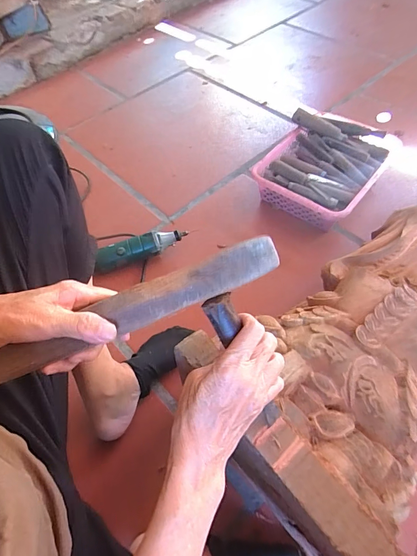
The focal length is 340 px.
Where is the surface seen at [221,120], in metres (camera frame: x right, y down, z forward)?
(0.041, -0.477, 1.035)

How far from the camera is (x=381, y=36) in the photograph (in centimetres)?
128.2

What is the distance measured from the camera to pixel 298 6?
4.810 ft

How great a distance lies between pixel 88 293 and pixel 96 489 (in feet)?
1.150

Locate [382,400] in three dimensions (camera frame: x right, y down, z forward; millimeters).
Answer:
(190, 134, 380)

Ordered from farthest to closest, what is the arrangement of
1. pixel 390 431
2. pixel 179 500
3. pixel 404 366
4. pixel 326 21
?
pixel 326 21
pixel 404 366
pixel 390 431
pixel 179 500

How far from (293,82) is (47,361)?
3.893 feet

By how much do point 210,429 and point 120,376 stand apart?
0.279 m

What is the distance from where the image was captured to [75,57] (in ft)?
4.163

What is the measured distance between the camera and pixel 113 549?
32.5 cm

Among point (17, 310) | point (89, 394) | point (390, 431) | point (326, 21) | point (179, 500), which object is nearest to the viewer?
point (179, 500)

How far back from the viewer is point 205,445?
281 mm

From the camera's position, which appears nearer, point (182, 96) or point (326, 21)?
point (182, 96)

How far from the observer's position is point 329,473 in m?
0.332

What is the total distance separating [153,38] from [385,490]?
161.9cm

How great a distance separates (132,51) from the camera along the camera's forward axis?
132.9 centimetres

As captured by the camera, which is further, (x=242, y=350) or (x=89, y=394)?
(x=89, y=394)

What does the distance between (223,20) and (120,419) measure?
63.58 inches

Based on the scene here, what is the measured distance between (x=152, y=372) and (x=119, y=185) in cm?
52.0

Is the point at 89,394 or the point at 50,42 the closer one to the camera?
the point at 89,394

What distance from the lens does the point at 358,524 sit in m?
0.306

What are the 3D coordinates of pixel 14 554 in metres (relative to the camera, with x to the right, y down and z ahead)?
(-0.123, 0.175, 0.218)

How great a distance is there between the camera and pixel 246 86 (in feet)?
3.752
